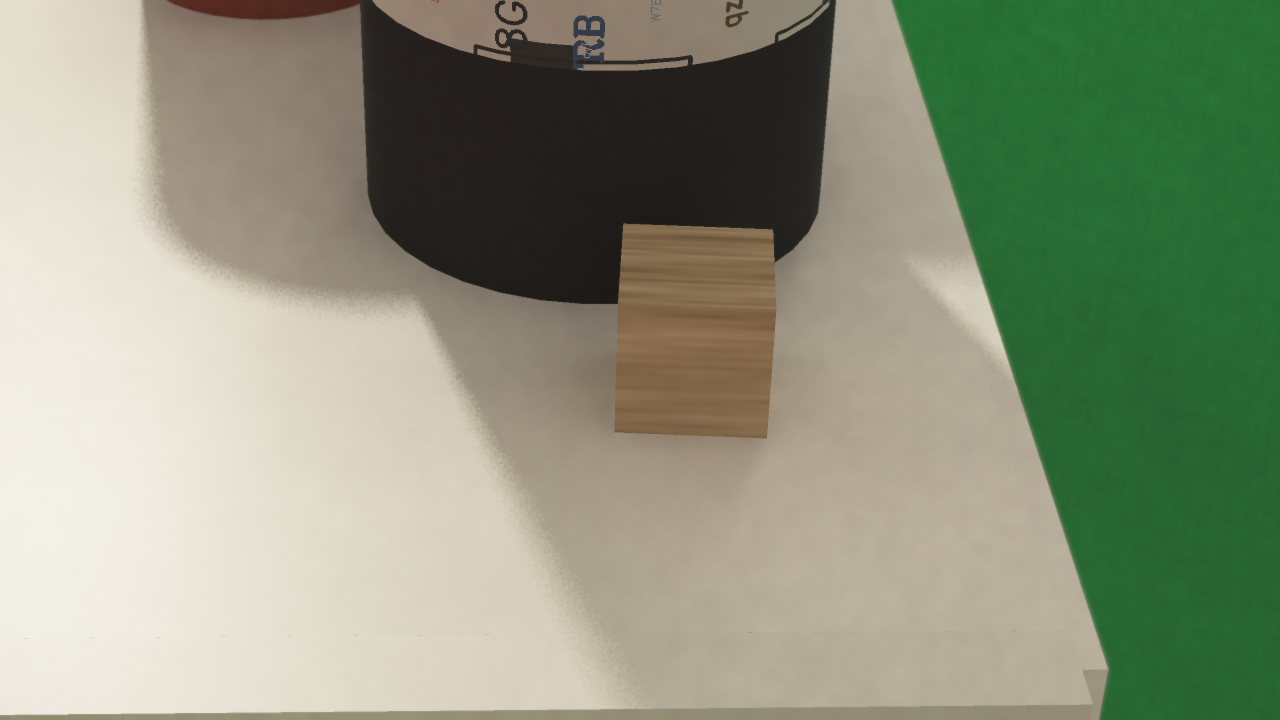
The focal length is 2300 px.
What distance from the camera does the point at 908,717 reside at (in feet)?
0.924

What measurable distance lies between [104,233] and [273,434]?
64mm

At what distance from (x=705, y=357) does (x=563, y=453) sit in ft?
0.079

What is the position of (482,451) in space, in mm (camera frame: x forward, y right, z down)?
(323, -22, 13)

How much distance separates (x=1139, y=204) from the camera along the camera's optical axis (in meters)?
0.894

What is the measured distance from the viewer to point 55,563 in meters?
0.300

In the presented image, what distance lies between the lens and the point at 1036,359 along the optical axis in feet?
3.159

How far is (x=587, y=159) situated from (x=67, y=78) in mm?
122

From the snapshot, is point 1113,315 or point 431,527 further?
point 1113,315

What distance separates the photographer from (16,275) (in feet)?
1.176

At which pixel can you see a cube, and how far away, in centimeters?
(695,331), 31.8 centimeters

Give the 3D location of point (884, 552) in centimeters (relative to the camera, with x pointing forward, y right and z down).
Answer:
(30.7, 3.3, 2.6)

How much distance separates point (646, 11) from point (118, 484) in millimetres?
100

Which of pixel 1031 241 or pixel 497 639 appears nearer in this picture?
pixel 497 639

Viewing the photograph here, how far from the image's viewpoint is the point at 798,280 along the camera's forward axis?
364 mm

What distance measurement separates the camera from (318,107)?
1.340 ft

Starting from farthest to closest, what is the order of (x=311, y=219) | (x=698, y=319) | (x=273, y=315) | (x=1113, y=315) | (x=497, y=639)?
(x=1113, y=315) → (x=311, y=219) → (x=273, y=315) → (x=698, y=319) → (x=497, y=639)

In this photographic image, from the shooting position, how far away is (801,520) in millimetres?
312
